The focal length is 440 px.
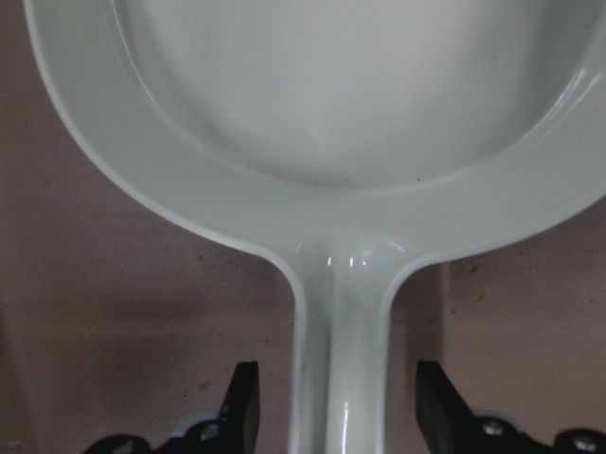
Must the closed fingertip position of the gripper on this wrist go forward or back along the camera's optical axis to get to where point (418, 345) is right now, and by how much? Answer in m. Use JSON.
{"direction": "forward", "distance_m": 0.049}

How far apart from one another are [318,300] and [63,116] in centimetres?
9.9

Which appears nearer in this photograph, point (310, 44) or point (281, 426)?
point (310, 44)

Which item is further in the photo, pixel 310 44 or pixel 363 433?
pixel 310 44

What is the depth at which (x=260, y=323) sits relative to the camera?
0.698 feet

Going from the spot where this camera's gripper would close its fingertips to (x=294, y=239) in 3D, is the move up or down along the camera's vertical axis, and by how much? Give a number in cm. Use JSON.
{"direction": "up", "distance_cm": 5.3}

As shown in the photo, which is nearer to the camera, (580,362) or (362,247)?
(362,247)

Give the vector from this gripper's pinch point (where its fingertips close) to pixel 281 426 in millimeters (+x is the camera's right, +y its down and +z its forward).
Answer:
(-24, 44, 63)

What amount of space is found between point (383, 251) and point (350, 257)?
0.035 feet

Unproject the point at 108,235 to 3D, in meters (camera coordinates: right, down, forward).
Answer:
(-0.093, 0.004, 0.209)

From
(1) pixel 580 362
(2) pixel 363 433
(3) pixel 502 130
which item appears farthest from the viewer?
(1) pixel 580 362

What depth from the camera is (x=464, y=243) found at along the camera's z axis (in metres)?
0.128

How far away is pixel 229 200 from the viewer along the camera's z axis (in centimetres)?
17.0

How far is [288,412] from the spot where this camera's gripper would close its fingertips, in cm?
7.4

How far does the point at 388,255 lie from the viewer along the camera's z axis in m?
0.136

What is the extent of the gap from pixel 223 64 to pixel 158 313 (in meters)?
0.121

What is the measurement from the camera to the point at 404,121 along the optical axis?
0.187m

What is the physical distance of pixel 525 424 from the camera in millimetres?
213

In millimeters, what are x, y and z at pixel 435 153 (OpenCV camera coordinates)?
(55, -31, 188)

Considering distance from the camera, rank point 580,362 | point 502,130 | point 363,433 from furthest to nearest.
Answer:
point 580,362 → point 502,130 → point 363,433

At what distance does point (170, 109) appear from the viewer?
0.627 ft

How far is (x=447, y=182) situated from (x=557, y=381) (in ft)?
0.368

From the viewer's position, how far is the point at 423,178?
0.190 metres

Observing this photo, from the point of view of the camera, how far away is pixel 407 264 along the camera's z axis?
13.0 cm

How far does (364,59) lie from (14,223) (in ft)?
0.592

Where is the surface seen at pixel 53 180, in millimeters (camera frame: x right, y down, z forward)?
(-118, -22, 206)
